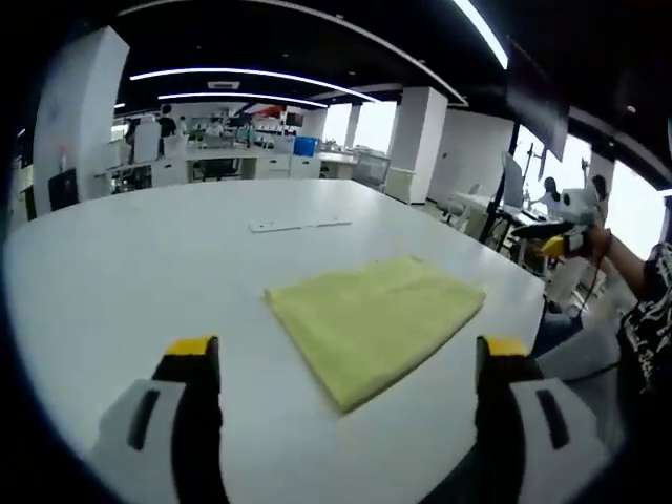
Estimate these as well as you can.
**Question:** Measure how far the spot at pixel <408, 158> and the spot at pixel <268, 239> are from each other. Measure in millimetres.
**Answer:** about 4495 mm

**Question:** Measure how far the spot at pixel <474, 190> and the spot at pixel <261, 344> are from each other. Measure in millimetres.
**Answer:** about 3505 mm

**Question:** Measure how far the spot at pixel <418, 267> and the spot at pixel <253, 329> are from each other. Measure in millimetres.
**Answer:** about 373 mm

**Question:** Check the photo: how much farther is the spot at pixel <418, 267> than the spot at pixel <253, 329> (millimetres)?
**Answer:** about 229 mm

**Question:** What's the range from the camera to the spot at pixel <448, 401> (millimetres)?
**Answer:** about 198 mm

